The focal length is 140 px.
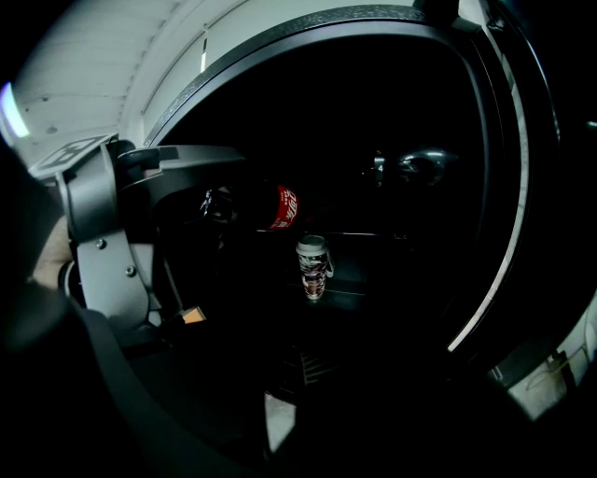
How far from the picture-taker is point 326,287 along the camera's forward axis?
0.456m

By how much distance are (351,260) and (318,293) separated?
141mm

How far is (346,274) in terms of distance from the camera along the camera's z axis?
423 millimetres

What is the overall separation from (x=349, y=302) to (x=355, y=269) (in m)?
0.125

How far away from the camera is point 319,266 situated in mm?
370

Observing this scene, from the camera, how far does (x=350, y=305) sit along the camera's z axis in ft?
1.417

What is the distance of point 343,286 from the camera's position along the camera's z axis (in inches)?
17.11

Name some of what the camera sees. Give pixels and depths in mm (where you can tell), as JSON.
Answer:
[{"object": "small lidded cup drink", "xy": [312, 267], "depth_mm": 369}, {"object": "red label", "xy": [284, 208]}]

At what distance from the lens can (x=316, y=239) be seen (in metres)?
0.378

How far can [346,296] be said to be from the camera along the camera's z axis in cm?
43.7

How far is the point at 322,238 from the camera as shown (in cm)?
38.0

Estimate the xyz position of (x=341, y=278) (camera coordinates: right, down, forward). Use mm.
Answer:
(140, 137, 432)

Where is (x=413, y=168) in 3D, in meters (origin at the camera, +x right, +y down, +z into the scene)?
(0.083, -0.049, 0.079)
